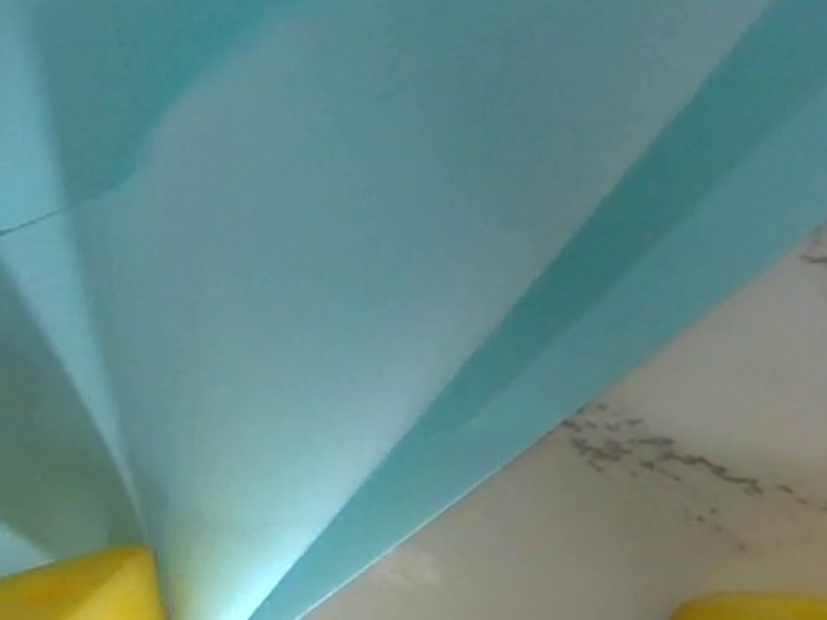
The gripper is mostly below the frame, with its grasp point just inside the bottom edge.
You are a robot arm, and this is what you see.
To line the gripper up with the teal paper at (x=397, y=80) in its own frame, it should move 0.4 centimeters left and 5.5 centimeters up.
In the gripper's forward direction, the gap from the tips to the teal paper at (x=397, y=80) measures 0.8 centimeters.
